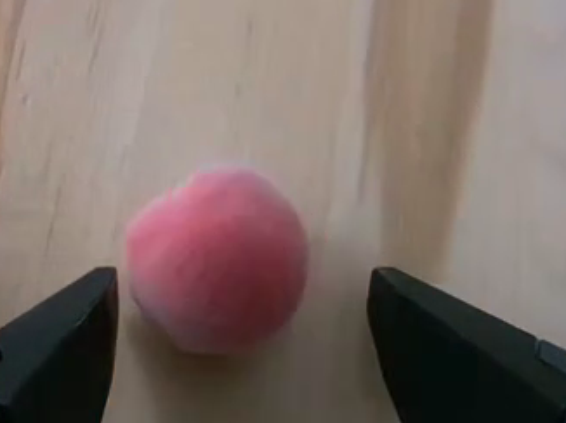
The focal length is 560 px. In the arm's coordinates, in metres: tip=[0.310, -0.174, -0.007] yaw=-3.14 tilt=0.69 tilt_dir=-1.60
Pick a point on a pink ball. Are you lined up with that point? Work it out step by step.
Pink ball: pixel (209, 260)
Going straight down, the gripper lands at: (255, 296)
Gap right in the image ≈ -0.009 m
Gap up in the image ≈ 0.005 m
Image right, in the arm's axes = (cos(yaw), sin(yaw)) = (cos(-3.14), sin(-3.14)) = (-1.000, -0.002)
Image up, in the arm's axes = (-sin(yaw), cos(yaw)) = (0.002, -1.000)
Move = gap right × image right + gap up × image up = -0.009 × (-1.000, -0.002) + 0.005 × (0.002, -1.000) = (0.009, -0.005) m
Target = tip + move = (0.310, -0.174) + (0.009, -0.005) = (0.319, -0.179) m
Distance to move = √(0.009² + (-0.005)²) = 0.010 m
Lined up (within 0.02 m)? 0.010 < 0.02, so yes
